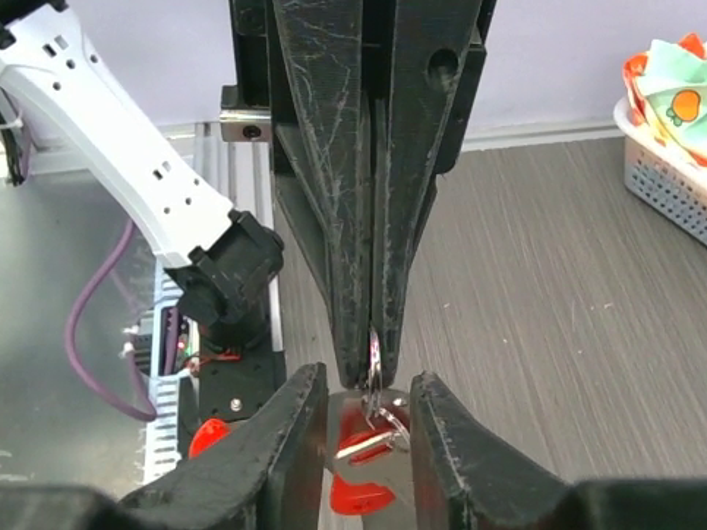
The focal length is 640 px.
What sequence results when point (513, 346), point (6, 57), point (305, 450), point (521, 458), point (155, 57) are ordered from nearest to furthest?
point (521, 458), point (305, 450), point (6, 57), point (513, 346), point (155, 57)

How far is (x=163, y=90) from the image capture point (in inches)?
30.60

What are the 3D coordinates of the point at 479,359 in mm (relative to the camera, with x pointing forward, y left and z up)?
(607, -123, -92)

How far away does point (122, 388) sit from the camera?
597 mm

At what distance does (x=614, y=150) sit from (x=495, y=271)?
0.25m

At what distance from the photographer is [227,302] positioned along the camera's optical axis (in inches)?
20.25

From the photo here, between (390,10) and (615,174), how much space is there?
0.68m

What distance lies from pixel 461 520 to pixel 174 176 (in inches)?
17.91

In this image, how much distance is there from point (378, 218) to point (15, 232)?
0.68 m

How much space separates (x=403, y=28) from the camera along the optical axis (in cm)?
14.6

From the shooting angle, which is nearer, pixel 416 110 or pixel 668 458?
pixel 416 110

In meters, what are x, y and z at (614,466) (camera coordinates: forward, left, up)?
(0.538, -0.230, -0.178)

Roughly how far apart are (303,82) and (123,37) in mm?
653

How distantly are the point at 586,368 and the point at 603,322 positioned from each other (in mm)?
59

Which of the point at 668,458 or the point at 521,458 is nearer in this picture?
the point at 521,458

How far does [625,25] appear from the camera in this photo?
77.3 centimetres

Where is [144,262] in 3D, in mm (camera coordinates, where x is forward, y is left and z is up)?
(688, 223, 1)

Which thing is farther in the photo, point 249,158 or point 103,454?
point 249,158

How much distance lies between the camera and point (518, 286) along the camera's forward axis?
0.66 m

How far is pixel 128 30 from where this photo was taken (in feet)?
2.35

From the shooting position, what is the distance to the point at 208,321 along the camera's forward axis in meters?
0.54

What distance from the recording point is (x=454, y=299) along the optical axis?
0.65 m

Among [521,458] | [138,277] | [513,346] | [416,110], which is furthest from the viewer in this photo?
[138,277]
